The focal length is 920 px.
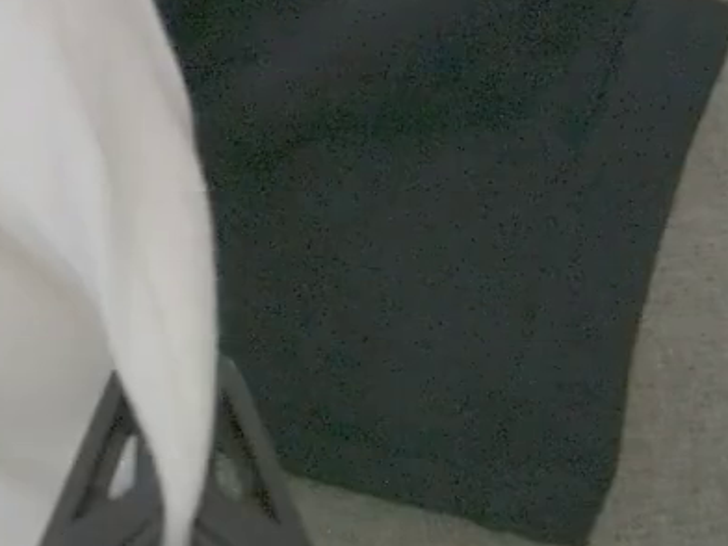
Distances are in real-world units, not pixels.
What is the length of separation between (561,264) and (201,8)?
0.077 meters

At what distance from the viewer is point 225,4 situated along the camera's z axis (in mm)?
153

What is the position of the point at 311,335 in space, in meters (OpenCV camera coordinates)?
(-0.009, 0.010, 0.151)

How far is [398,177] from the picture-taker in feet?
0.535

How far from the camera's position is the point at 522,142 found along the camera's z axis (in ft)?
0.566

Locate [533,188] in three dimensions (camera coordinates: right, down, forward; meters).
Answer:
(0.029, -0.015, 0.171)

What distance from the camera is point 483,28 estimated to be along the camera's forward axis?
0.167 metres

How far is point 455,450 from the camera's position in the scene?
0.508ft

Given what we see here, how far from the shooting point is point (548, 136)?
0.174 meters

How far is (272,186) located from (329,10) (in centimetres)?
3.3

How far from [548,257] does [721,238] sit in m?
0.038

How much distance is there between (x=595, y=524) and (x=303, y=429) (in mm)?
51

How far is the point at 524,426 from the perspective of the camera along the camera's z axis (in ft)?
0.525

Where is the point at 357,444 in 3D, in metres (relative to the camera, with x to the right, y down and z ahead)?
(-0.001, 0.028, 0.150)

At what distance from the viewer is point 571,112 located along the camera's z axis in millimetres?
176

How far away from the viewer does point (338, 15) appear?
15.9 centimetres

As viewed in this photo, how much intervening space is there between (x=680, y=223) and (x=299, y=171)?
0.074 m
